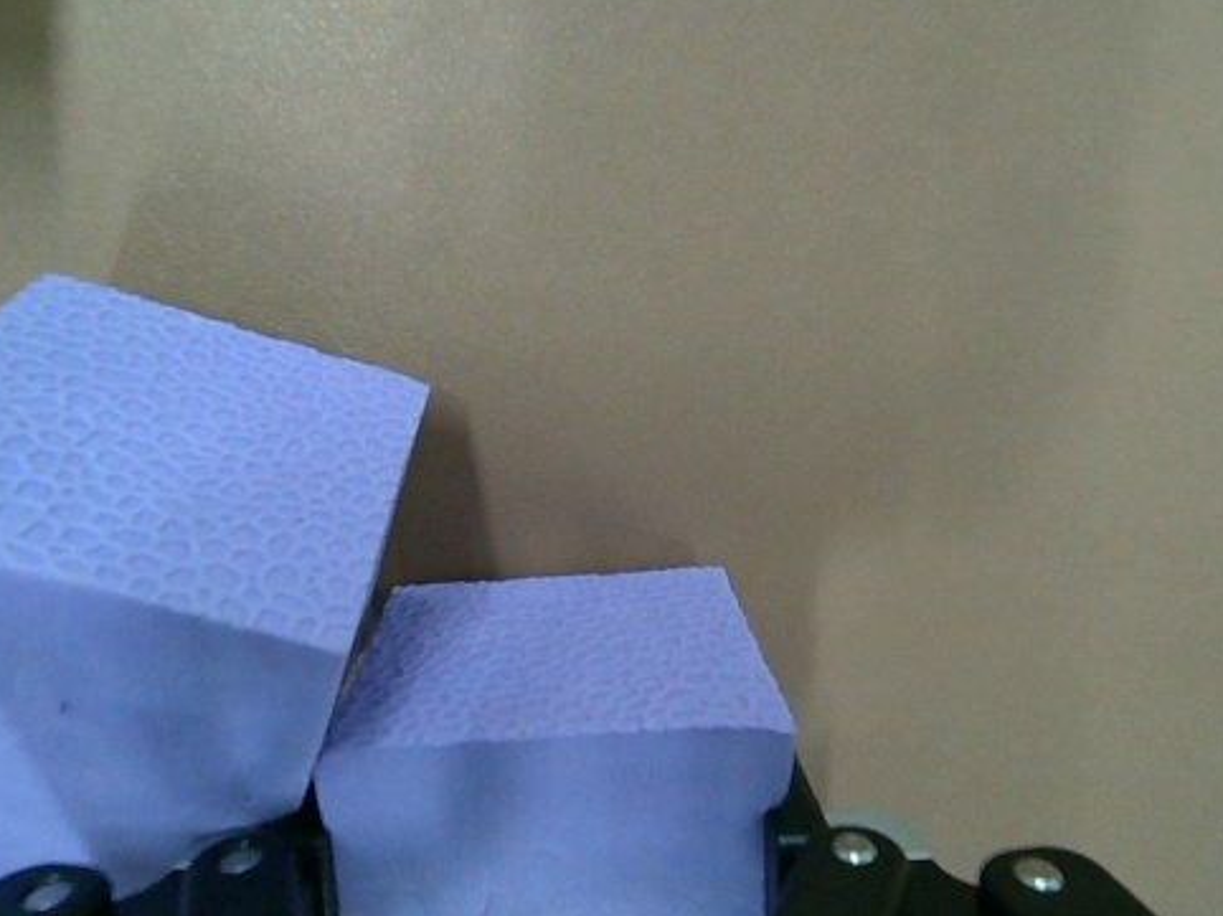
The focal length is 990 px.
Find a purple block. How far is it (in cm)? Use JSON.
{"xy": [559, 803], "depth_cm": 11.8}
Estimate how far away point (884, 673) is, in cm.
19.0
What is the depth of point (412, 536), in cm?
17.9
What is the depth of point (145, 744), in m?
0.11
